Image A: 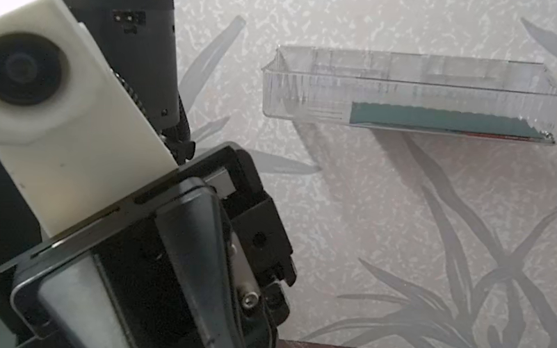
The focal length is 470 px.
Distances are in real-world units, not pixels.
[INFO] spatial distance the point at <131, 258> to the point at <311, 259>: 61.6 cm
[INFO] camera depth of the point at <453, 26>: 64.2 cm
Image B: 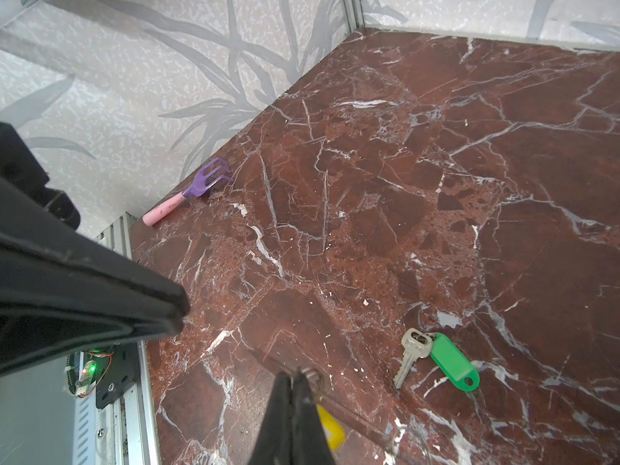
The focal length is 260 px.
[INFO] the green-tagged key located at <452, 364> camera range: 24.1 cm
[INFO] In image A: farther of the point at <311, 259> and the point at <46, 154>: The point at <311, 259>
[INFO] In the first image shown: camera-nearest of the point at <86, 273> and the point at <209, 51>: The point at <86, 273>
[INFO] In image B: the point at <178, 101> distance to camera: 56.2 cm
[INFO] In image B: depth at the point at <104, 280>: 6.2 cm
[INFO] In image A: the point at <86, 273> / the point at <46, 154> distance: 3.9 cm
